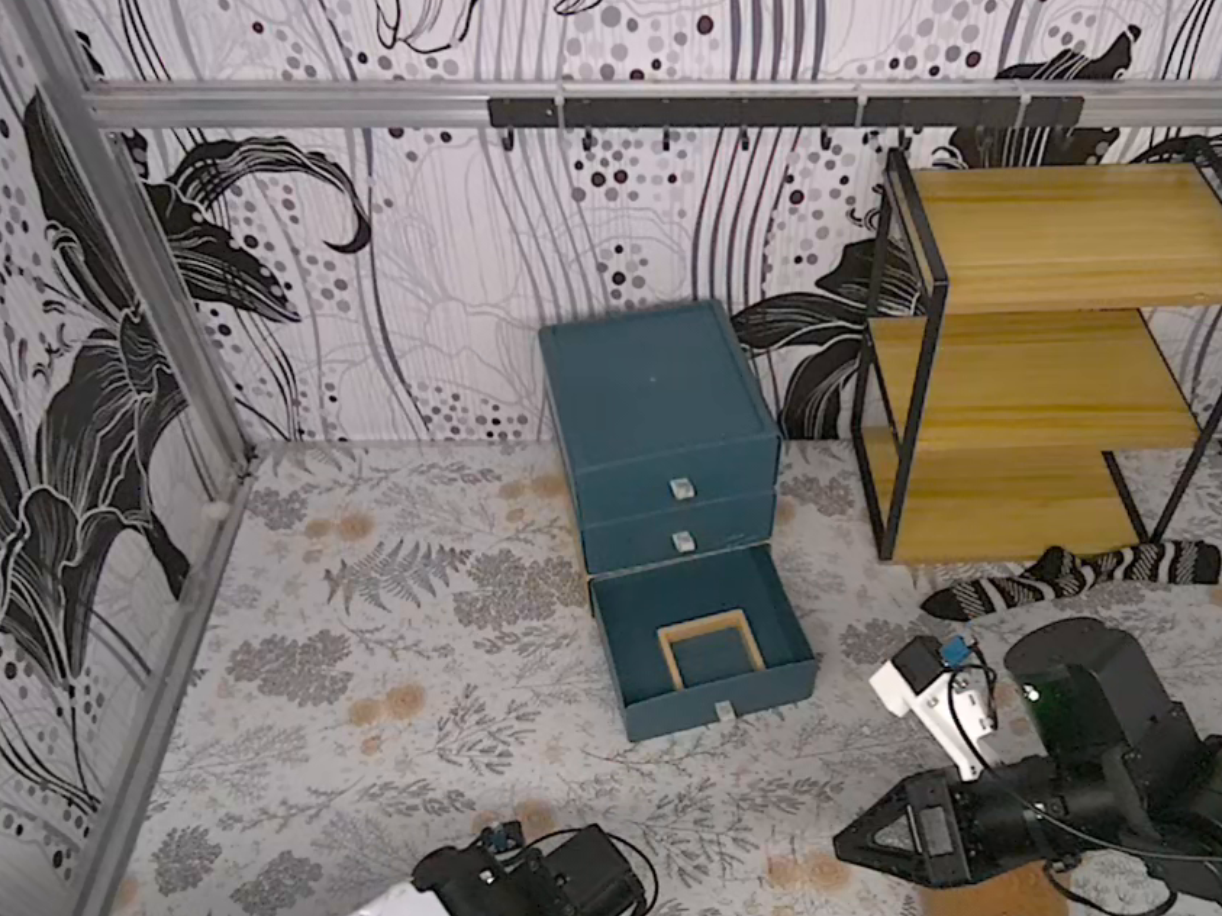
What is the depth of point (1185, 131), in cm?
99.2
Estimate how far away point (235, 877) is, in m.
0.915
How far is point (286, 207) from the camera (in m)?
1.031
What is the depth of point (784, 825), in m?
0.941
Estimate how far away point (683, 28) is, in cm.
90.9
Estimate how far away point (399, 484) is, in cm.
120.8
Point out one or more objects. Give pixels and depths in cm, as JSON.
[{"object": "black white striped sock", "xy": [1056, 574], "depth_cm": 109.4}, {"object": "wooden black-framed shelf rack", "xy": [1012, 334], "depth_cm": 113.6}]
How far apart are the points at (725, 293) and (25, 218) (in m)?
0.641
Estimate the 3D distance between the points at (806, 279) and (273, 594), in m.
0.651
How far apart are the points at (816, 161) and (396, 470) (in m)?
0.577
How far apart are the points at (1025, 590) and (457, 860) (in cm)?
67.7
